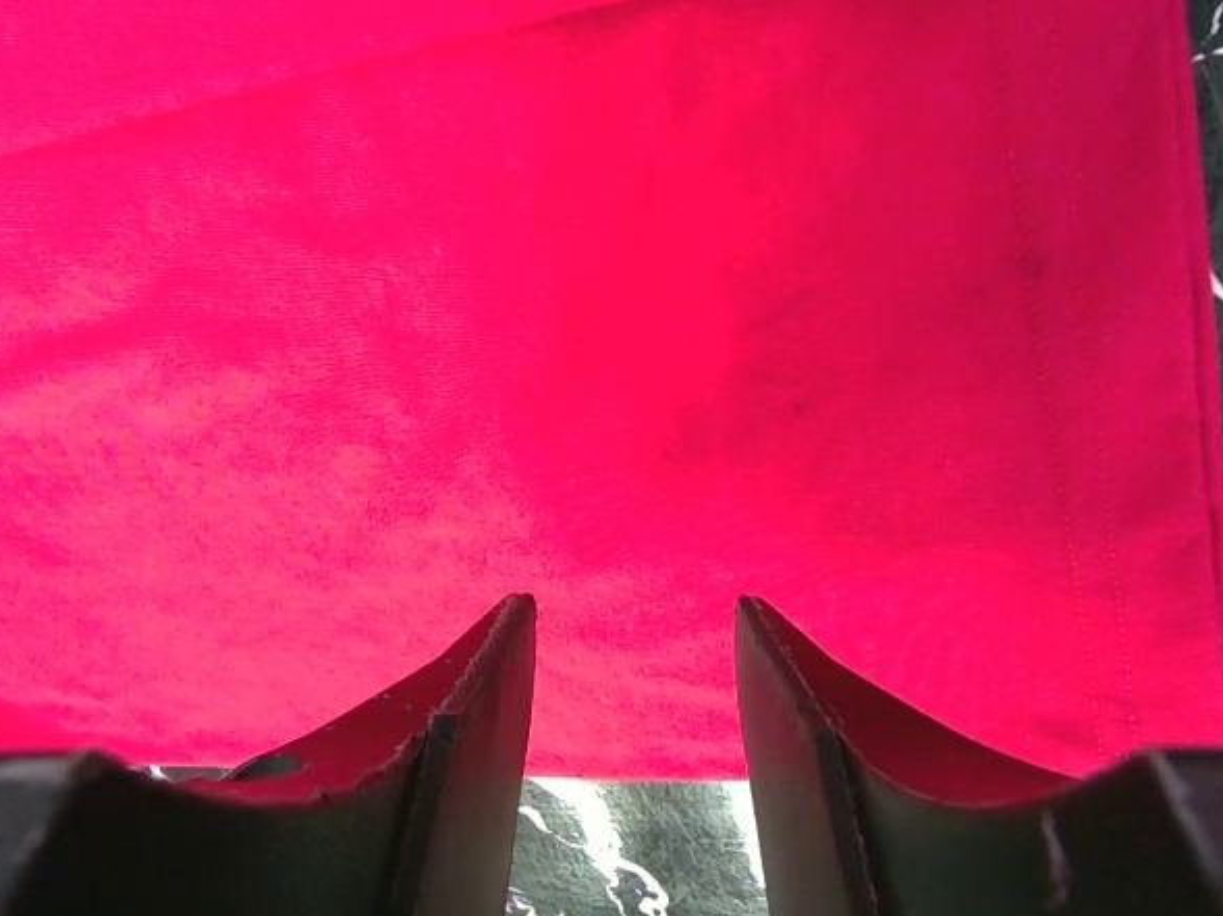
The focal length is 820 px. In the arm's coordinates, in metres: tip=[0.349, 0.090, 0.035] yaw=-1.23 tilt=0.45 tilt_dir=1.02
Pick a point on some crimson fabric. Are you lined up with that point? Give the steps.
Crimson fabric: at (640, 312)
Where the gripper would land: (668, 542)
Offset right in the picture ≈ -0.005 m
Offset up in the picture ≈ 0.049 m
Picture right, in the arm's axes = (cos(yaw), sin(yaw)) = (cos(-1.23), sin(-1.23)) = (0.334, -0.942)
Picture up, in the arm's axes = (-sin(yaw), cos(yaw)) = (0.942, 0.334)
Move = offset right · picture right + offset up · picture up = -0.005 · (0.334, -0.942) + 0.049 · (0.942, 0.334) = (0.044, 0.021) m
New position = tip + move = (0.349, 0.090) + (0.044, 0.021) = (0.393, 0.111) m
Length of the move = √(0.044² + 0.021²) = 0.049 m
Lined up (within 0.02 m)? 0.049 ≥ 0.02, so no
